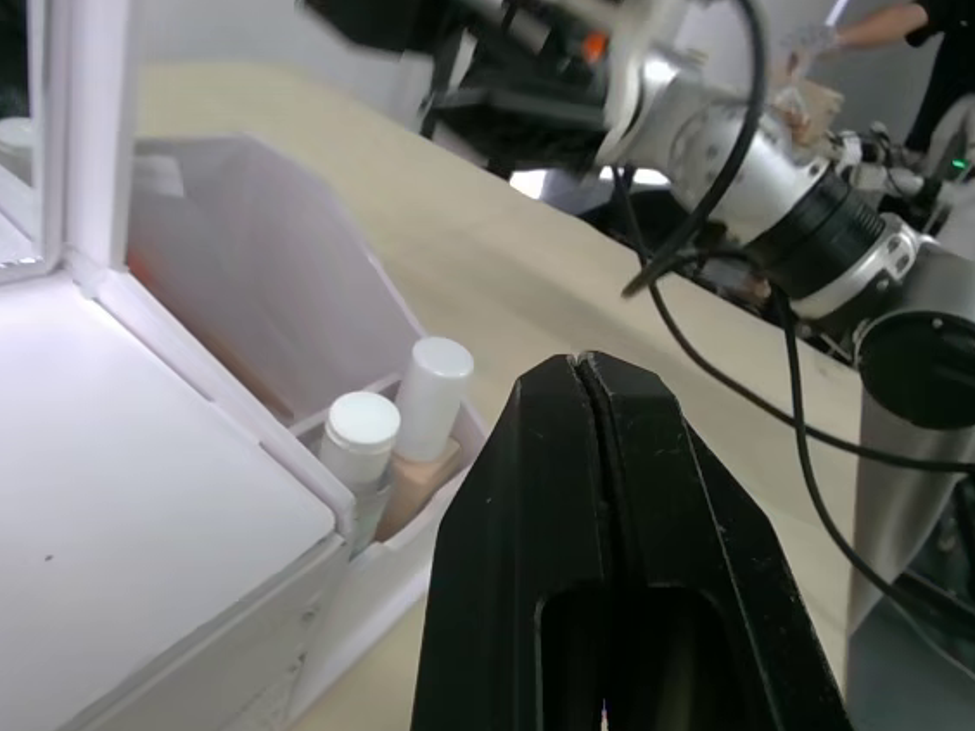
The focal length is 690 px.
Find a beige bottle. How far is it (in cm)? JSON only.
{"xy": [436, 381], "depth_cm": 25.2}
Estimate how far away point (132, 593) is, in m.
0.148
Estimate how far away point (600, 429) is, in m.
0.075
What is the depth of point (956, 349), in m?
0.302
